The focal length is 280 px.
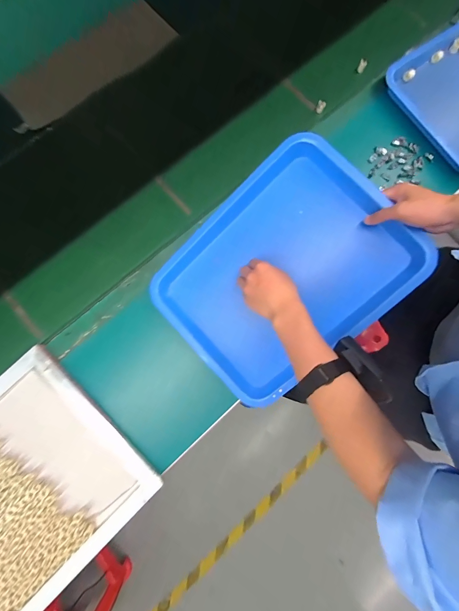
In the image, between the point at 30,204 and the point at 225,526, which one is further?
the point at 225,526

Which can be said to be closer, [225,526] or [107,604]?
[107,604]

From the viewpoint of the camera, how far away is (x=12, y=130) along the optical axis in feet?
2.061

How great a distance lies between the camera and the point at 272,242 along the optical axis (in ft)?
1.840

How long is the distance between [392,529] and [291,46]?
1.658 meters

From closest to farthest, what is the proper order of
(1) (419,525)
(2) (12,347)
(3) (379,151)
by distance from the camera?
1. (1) (419,525)
2. (2) (12,347)
3. (3) (379,151)

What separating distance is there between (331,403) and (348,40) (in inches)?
39.00

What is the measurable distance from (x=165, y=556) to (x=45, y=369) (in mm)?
1599

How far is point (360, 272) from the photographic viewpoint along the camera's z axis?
0.534m

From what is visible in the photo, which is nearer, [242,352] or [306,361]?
[306,361]

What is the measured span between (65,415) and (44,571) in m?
0.264

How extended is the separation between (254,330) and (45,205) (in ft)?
2.048

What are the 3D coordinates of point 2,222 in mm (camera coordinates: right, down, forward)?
(-554, -204, 661)

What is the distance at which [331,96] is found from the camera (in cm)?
92.5

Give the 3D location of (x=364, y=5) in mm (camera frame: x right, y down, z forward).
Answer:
(472, -1047, 966)

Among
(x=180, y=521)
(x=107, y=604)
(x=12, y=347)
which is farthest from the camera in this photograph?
(x=180, y=521)

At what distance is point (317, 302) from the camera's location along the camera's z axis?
0.567 metres

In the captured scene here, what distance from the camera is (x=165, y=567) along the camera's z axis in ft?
4.838

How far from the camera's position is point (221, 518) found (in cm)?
172.3

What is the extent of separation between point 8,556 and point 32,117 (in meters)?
0.905

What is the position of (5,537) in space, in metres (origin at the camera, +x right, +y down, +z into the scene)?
(-0.404, 0.419, 0.491)

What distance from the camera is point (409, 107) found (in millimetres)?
690

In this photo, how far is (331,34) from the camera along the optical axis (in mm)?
1107
